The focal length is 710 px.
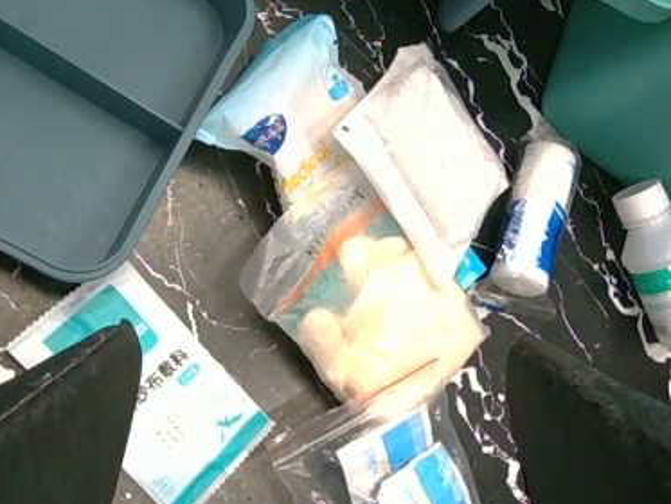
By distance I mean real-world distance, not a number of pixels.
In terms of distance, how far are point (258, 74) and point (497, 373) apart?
200 millimetres

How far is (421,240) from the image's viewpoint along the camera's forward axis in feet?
1.08

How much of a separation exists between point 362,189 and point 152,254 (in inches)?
3.84

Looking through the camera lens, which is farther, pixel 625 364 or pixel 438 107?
pixel 625 364

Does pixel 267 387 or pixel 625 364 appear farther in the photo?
pixel 625 364

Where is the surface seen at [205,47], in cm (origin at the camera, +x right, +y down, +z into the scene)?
(-6.0, -9.4, 32.6)

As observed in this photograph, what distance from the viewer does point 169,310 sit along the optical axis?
30.0 centimetres

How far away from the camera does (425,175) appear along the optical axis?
33.3 centimetres

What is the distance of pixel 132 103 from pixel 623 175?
29.7 cm

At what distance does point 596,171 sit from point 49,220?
0.32m

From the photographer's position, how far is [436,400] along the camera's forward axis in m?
0.34

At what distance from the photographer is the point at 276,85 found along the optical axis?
12.11 inches

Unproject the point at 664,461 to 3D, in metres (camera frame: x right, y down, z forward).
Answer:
(0.038, 0.024, 0.082)

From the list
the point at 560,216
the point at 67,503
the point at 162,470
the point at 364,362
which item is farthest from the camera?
the point at 560,216

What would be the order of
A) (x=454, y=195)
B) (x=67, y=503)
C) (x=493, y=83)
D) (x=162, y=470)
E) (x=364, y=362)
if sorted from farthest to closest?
(x=493, y=83) → (x=454, y=195) → (x=364, y=362) → (x=162, y=470) → (x=67, y=503)

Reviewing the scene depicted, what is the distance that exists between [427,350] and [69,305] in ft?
0.52

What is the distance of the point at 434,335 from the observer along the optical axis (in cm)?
32.8

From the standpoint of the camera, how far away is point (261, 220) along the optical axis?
33.0 cm

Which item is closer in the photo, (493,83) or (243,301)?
(243,301)

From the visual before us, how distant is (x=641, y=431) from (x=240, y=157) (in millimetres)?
261

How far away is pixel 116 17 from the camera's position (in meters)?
0.31

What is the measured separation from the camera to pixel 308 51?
0.32 metres

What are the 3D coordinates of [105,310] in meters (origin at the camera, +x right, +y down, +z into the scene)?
(-0.094, 0.024, 0.286)
